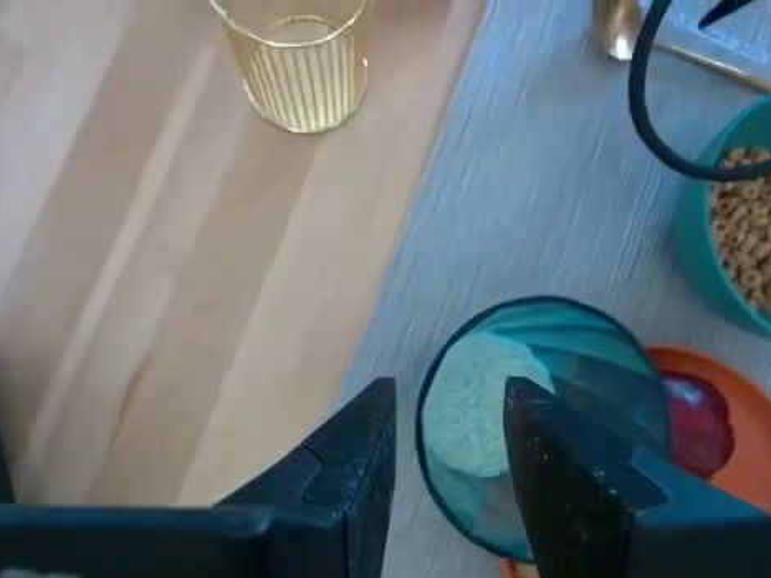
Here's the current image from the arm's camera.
**In a left-right mirrored copy of the photo, which side of the dark red apple near column 703, row 439 is the cup near column 296, row 90 on, left or right?**
right

**After a 180-degree roll of the camera about its lens axis, is the cup near column 296, row 90 pictured to the left or right of the gold spoon near column 612, row 38?**
right

**To put the dark red apple near column 703, row 439 dead centre, is aiming the camera a bit more to the right the correct fix?**
yes

**Suppose the gripper picks items starting from the bottom of the frame and working up. Which of the dark red apple near column 703, row 439 or the gold spoon near column 612, row 38 does it pick first?**
the dark red apple

